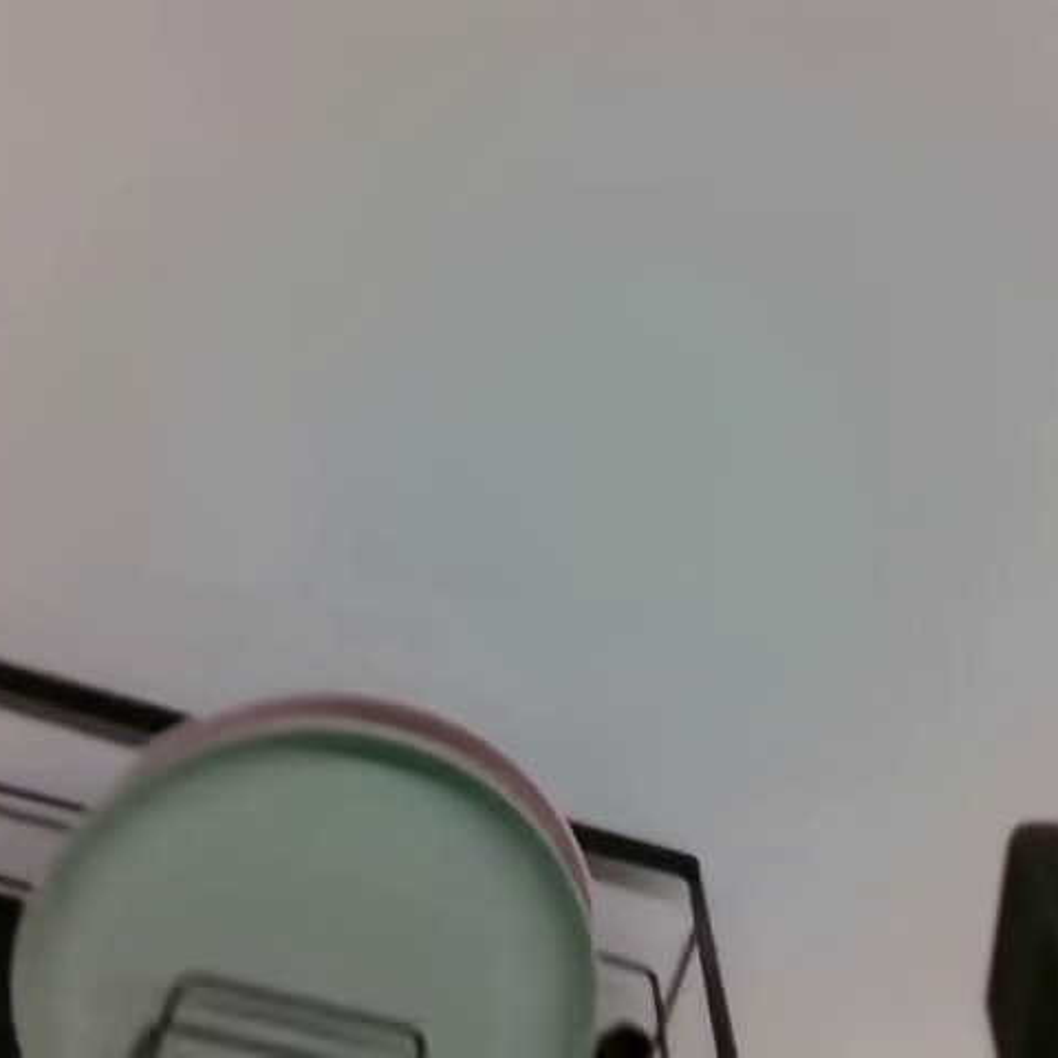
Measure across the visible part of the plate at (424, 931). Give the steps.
Physical size ≈ 17.7 cm
Edge pixels: (40, 892), (578, 892)
Apparent size = 578 - 40 = 538 px
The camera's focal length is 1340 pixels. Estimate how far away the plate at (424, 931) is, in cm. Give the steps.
Depth = focal length × physical size / apparent size = 1340 × 17.7 / 538 = 44.1 cm
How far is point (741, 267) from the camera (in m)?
0.52
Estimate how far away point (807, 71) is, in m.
0.51
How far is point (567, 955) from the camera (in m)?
0.46
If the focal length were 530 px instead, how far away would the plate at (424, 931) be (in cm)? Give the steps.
Depth = focal length × physical size / apparent size = 530 × 17.7 / 538 = 17.4 cm
